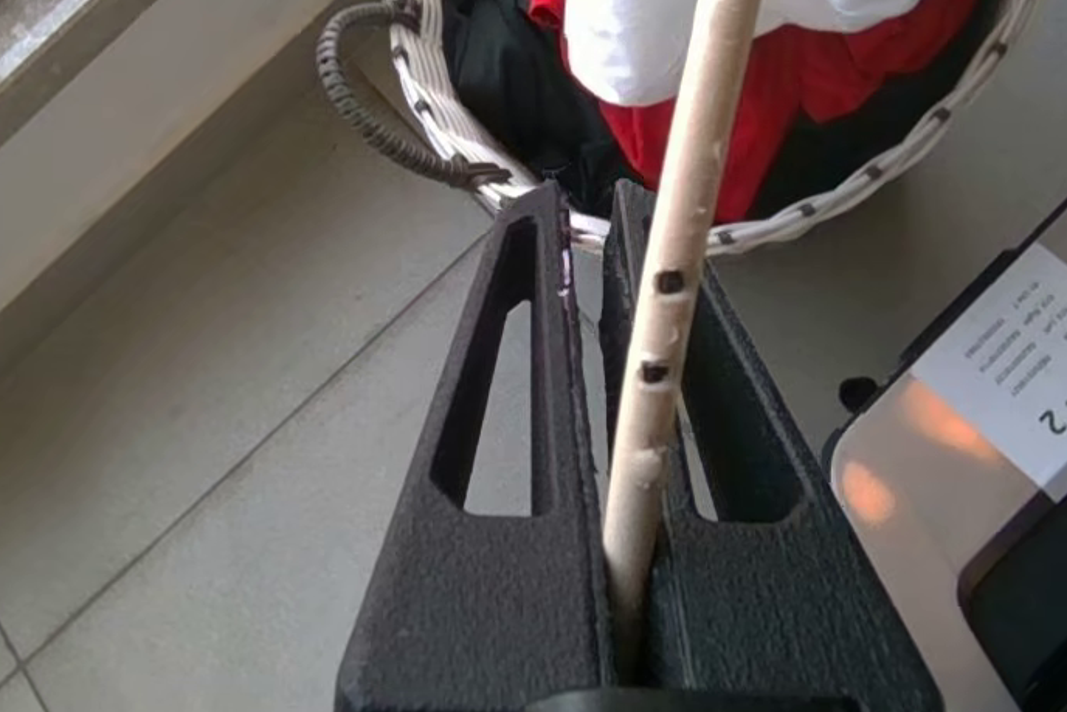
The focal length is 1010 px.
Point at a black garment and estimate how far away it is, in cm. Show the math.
Location: (828, 148)
Opposite edges: (759, 190), (984, 38)
Apparent size = sqrt((984 - 759)^2 + (190 - 38)^2) = 272 px
Real size ≈ 14.0 cm
Distance = focal length * real size / apparent size = 1010 * 14.0 / 272 = 52.0 cm
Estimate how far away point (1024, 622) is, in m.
0.513
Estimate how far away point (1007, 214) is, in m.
0.808
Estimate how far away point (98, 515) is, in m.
0.958
